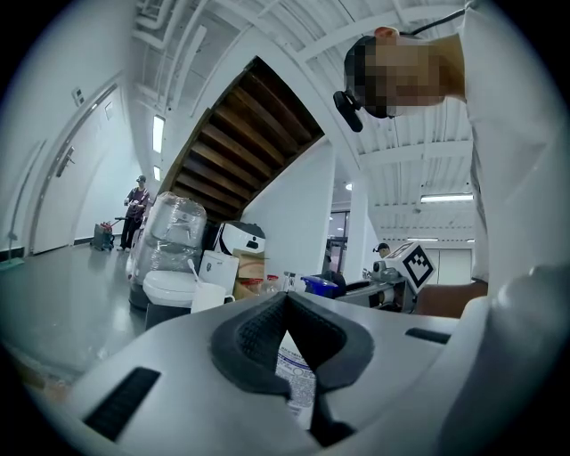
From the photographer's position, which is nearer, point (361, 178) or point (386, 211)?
point (361, 178)

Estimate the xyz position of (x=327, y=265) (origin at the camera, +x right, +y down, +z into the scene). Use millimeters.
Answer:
(616, 590, 1899)

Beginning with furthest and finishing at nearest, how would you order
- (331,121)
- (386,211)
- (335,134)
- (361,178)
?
(386,211), (361,178), (335,134), (331,121)

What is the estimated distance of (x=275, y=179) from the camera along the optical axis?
217.3 centimetres

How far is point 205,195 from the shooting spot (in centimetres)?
203.3

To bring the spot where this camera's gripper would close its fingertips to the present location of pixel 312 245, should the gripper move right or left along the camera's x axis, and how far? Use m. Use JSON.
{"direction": "right", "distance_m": 0.262}

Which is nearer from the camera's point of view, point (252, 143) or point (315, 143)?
point (252, 143)

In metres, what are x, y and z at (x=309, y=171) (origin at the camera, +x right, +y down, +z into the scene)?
(0.322, -0.745, 1.732)

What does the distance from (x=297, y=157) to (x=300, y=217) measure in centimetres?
92.2

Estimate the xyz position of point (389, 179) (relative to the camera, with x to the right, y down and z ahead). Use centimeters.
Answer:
(202.7, -91.4, 215.9)

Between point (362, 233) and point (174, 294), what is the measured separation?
2.197 metres

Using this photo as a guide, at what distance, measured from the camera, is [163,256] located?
89.3cm

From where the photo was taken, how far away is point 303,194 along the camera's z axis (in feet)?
5.436

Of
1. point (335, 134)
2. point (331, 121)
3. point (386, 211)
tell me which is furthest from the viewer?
point (386, 211)

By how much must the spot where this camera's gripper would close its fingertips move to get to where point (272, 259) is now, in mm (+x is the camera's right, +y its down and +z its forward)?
(-176, 360, 1512)

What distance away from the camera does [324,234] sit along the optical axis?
132.6cm

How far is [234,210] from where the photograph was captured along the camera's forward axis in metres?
2.422

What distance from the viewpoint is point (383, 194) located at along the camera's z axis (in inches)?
104.79

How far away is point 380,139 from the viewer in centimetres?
148.6

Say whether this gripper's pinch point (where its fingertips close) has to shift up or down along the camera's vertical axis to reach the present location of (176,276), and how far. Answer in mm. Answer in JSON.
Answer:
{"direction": "down", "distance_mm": 327}

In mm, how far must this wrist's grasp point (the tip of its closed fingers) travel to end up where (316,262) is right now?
1223

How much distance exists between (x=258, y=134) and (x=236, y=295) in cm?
183.9

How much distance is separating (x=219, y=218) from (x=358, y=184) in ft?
8.498

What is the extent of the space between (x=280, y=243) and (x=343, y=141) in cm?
155.2

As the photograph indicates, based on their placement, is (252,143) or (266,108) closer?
(266,108)

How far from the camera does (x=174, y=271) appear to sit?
928 millimetres

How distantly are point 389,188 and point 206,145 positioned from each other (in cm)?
339.6
